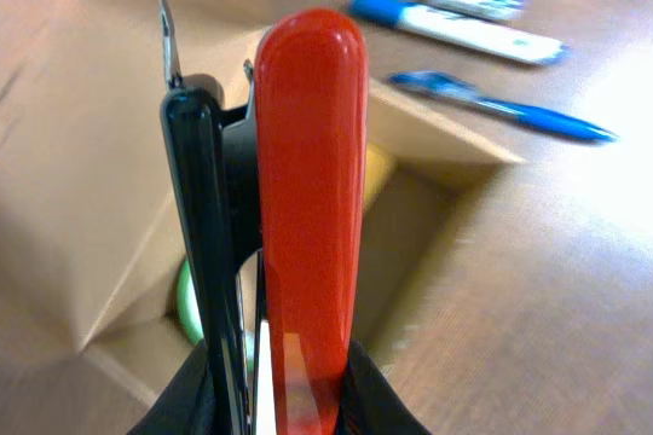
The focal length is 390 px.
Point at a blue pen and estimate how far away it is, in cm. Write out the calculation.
Location: (431, 83)
Endpoints: (397, 73), (616, 139)
Size in the image = √((616 − 397)² + (139 − 73)²) = 229 px
Real size ≈ 14.6 cm
Distance from the camera = focal length × real size ÷ size in the image = 390 × 14.6 ÷ 229 = 24.9 cm
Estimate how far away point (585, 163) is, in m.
0.255
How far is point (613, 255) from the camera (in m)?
0.249
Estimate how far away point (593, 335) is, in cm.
24.8
